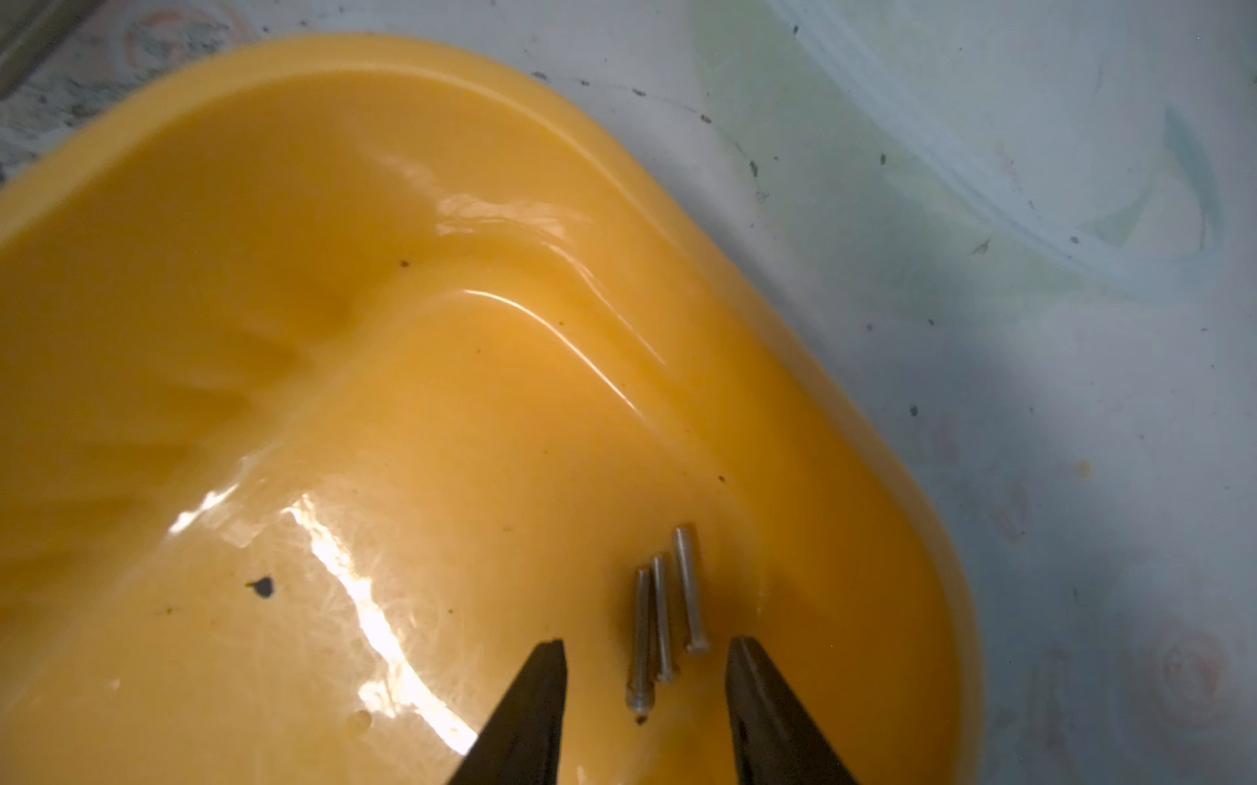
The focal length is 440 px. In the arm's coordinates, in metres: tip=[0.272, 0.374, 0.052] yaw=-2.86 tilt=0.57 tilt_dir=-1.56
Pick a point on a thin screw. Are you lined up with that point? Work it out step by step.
Thin screw: pixel (683, 535)
Spot straight below the gripper: (619, 605)
Error right in the image ≈ 0.019 m
Error up in the image ≈ 0.018 m
Image right, in the arm's axes = (cos(yaw), sin(yaw)) = (cos(-2.86), sin(-2.86)) = (-0.961, -0.278)
Image up, in the arm's axes = (-sin(yaw), cos(yaw)) = (0.278, -0.961)
Move = error right × image right + error up × image up = 0.019 × (-0.961, -0.278) + 0.018 × (0.278, -0.961) = (-0.013, -0.023) m
Goal = tip + move = (0.272, 0.374) + (-0.013, -0.023) = (0.259, 0.351) m
Distance to move = √((-0.013)² + (-0.023)²) = 0.026 m
Lined up (within 0.02 m)? 0.026 ≥ 0.02, so no
